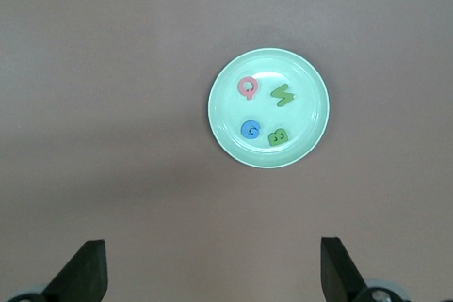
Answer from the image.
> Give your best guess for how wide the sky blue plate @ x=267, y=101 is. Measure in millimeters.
Probably around 197 millimeters.
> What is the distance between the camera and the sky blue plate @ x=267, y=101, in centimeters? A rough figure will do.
About 61 centimeters.
